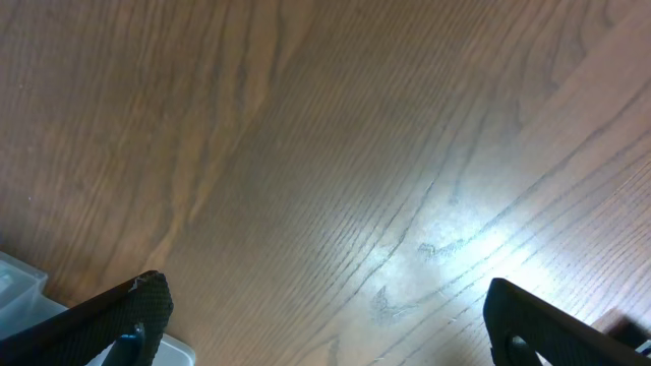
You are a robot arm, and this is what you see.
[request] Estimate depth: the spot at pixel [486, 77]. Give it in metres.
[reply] About 0.247 meters from the camera.
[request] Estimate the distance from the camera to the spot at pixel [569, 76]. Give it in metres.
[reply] Close to 0.243 meters.
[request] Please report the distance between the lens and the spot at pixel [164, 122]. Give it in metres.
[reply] Somewhere near 0.270 meters.
